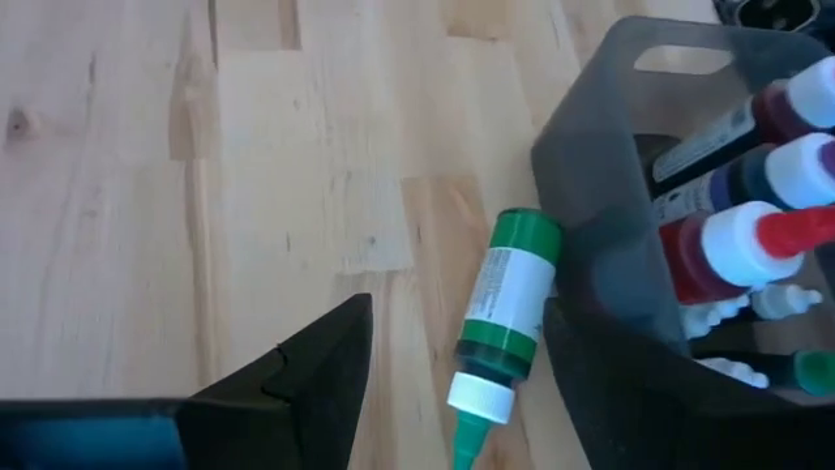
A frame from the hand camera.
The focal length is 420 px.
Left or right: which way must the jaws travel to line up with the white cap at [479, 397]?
right
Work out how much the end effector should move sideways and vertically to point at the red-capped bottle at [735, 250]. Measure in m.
right: 0.096; up: 0.004
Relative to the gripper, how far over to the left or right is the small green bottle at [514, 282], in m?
right: 0.031
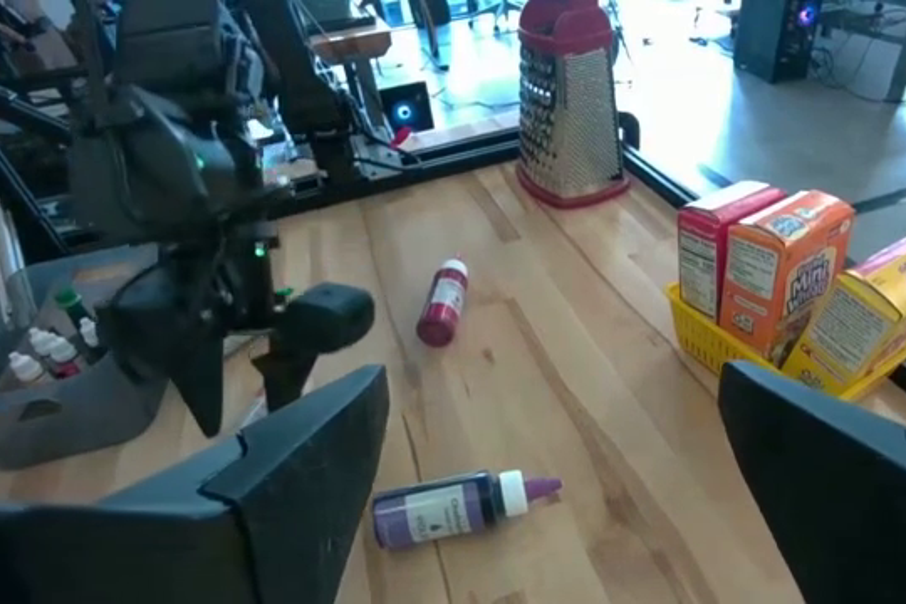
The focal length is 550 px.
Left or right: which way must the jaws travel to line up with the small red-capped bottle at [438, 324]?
left
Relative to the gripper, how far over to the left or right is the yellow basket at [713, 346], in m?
right: 0.140
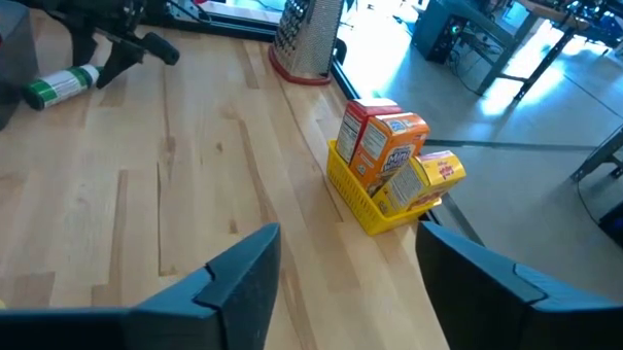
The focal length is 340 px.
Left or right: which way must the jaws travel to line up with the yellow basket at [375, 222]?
right
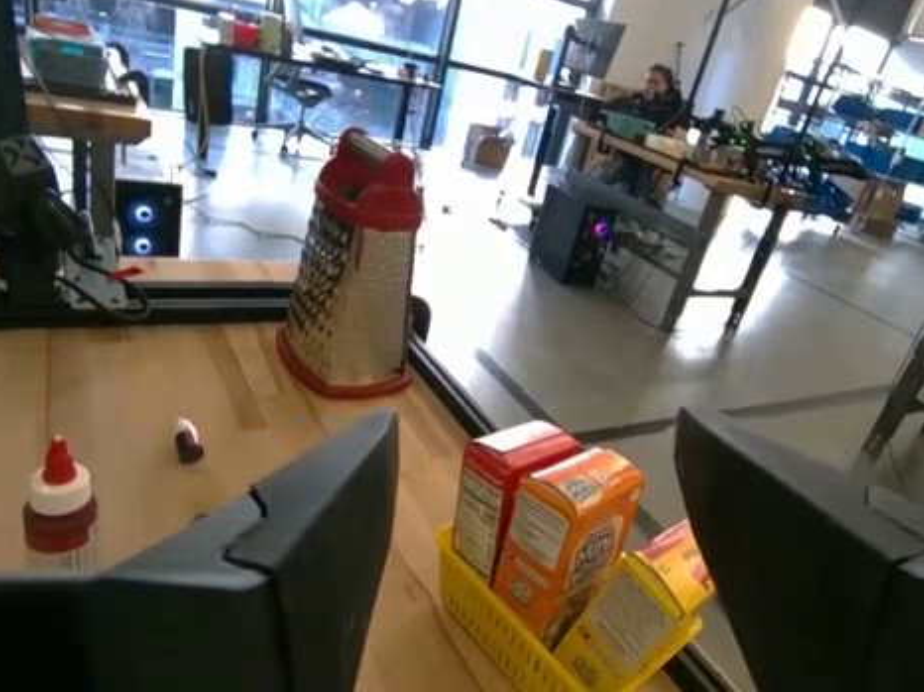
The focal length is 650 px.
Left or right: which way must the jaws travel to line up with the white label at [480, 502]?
left
